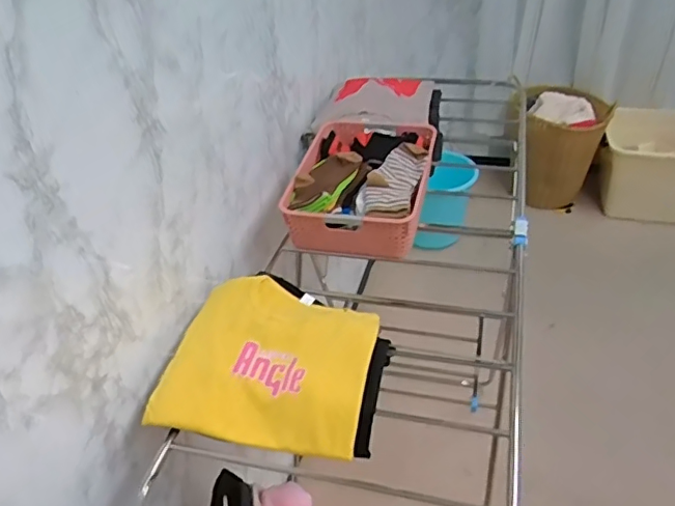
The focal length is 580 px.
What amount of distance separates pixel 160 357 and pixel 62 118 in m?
0.40

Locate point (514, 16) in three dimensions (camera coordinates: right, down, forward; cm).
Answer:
(79.9, -106.8, 262.1)

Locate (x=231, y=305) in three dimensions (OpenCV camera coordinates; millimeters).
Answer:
(-166, 82, 912)

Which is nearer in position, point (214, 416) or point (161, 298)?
point (214, 416)

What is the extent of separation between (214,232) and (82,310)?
349mm

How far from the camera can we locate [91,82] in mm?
692

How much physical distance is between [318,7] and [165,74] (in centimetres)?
70.9

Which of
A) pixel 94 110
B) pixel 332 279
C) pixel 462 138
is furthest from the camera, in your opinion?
pixel 462 138

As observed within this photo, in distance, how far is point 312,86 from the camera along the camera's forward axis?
144.3 centimetres

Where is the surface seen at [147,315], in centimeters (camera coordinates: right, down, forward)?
(-28.0, 9.3, 85.8)

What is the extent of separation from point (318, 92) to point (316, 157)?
35.6 centimetres

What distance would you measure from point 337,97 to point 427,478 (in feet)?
3.48

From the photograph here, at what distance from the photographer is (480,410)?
1233 mm

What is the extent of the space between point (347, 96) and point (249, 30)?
50.6cm

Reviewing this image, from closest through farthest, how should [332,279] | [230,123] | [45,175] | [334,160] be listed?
[45,175] < [230,123] < [334,160] < [332,279]

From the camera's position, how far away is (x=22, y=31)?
0.58m

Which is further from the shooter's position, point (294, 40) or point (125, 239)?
point (294, 40)

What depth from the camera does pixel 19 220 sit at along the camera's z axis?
1.994ft

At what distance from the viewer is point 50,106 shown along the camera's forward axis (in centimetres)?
63.2

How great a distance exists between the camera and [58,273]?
2.204ft

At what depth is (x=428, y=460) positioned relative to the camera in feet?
5.17

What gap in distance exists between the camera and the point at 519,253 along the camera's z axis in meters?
1.10

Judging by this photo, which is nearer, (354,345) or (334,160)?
(354,345)
